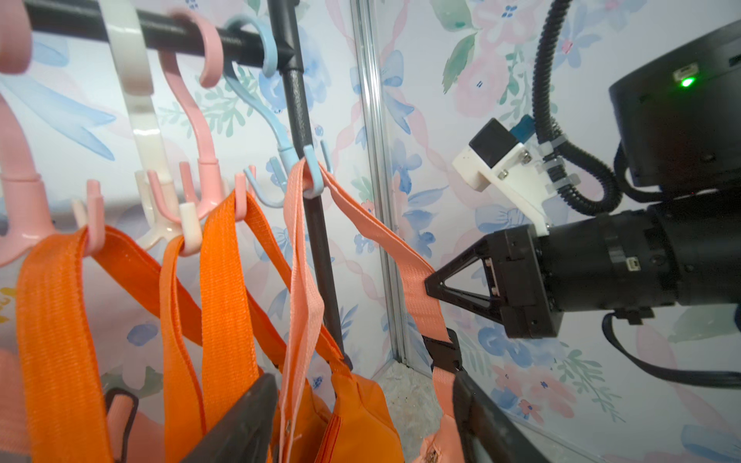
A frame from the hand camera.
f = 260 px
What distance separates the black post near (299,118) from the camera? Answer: About 20.2cm.
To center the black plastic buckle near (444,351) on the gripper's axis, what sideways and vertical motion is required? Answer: 8.1cm to the right, then 13.1cm down.
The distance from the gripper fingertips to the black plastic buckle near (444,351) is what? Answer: About 19.7cm.
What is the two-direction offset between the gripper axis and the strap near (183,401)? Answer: 9.5cm to the left, then 4.6cm down.
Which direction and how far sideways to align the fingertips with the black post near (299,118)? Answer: 5.1cm to the left.
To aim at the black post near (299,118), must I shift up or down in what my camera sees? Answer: Up.
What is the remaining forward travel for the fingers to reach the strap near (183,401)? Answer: About 2.2cm.
